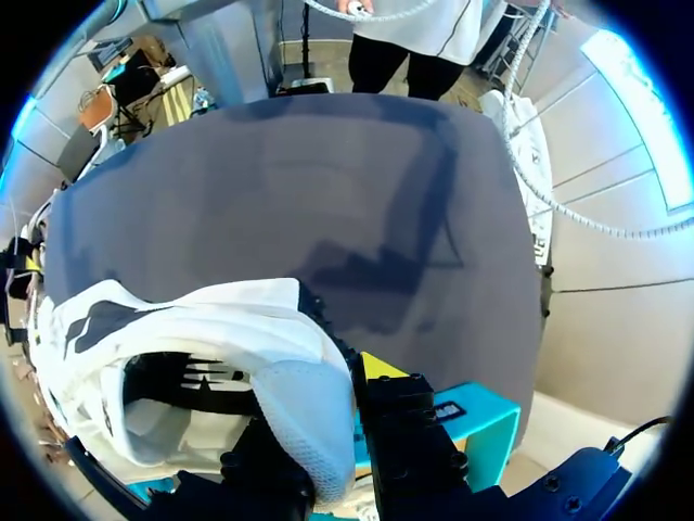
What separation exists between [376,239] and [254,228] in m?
0.21

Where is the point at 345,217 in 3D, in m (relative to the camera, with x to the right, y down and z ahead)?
(0.000, -0.081, 0.379)

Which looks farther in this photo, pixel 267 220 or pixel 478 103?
pixel 478 103

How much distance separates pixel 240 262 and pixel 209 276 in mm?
63

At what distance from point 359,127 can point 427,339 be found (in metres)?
0.42

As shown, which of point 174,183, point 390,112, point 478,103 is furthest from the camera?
point 478,103

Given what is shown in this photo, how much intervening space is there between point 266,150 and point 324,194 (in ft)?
0.50

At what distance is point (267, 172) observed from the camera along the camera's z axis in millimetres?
375

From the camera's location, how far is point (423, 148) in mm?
412

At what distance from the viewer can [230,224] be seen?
0.36 meters

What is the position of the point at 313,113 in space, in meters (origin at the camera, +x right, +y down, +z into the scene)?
(-0.065, -0.316, 0.397)

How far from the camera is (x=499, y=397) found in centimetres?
27.7

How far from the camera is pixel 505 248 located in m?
0.41

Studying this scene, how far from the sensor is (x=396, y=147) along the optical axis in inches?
15.96

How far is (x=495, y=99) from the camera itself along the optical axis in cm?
111.7

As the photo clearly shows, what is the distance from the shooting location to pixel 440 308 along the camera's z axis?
37.9 cm

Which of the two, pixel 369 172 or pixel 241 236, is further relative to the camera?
pixel 369 172
